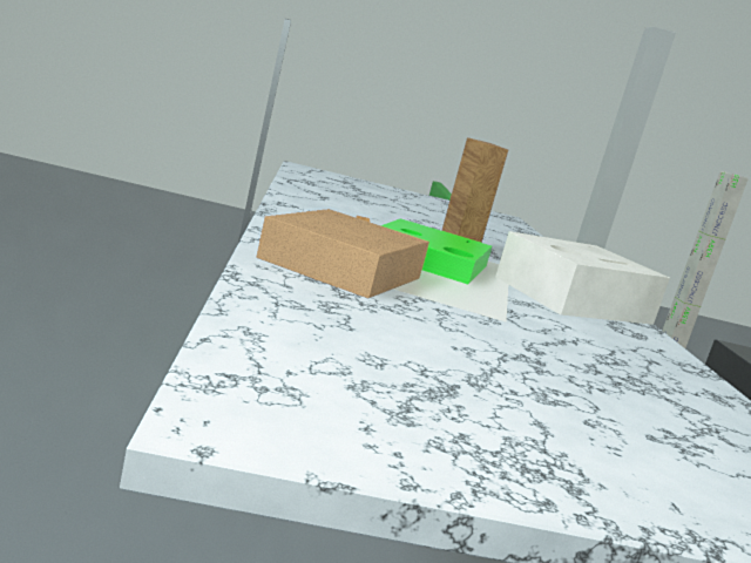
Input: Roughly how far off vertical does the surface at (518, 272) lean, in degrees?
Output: 0
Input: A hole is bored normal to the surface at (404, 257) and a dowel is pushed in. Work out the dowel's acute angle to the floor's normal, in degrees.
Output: 90
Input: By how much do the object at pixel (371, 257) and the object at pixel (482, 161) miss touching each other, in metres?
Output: 0.246
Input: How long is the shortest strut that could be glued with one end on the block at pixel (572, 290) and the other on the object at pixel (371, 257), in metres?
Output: 0.166
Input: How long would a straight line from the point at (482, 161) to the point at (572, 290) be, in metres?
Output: 0.296
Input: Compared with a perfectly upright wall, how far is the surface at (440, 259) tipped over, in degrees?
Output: 0
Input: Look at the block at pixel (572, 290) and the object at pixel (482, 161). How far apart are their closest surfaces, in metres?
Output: 0.113
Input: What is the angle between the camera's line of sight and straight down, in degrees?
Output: 76
